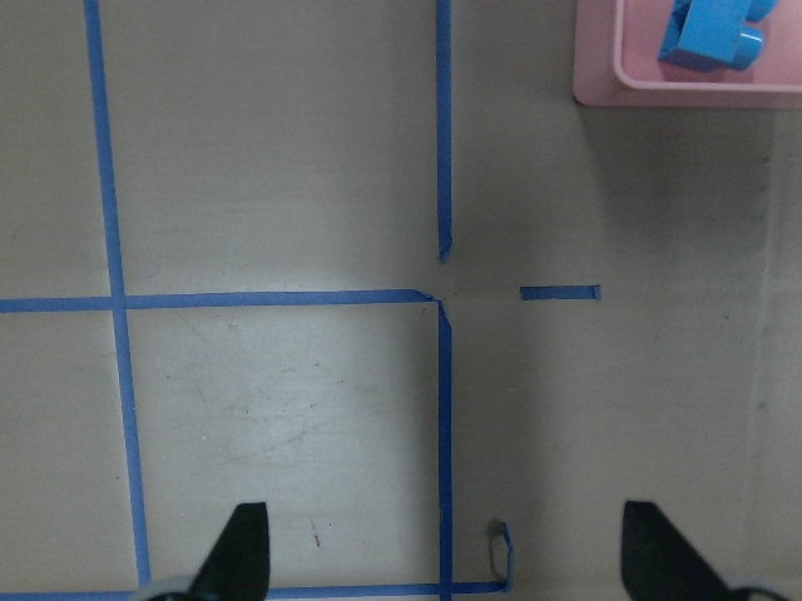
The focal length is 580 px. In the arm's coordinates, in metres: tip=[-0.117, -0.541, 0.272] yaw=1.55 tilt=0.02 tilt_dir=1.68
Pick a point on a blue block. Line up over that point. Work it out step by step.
Blue block: pixel (713, 29)
Spot straight below the gripper: (415, 338)
Offset right in the image: about 0.196 m
Offset up in the image: about 0.206 m
Image right, in the arm's axes = (cos(yaw), sin(yaw)) = (cos(1.55), sin(1.55)) = (0.021, 1.000)
Image up, in the arm's axes = (-sin(yaw), cos(yaw)) = (-1.000, 0.021)
Move = offset right * image right + offset up * image up = 0.196 * (0.021, 1.000) + 0.206 * (-1.000, 0.021) = (-0.202, 0.200) m
Goal = tip + move = (-0.117, -0.541) + (-0.202, 0.200) = (-0.319, -0.341) m
Distance to move = sqrt((-0.202)^2 + 0.200^2) = 0.284 m
Lined up to begin with (within 0.02 m)? 0.284 >= 0.02, so no
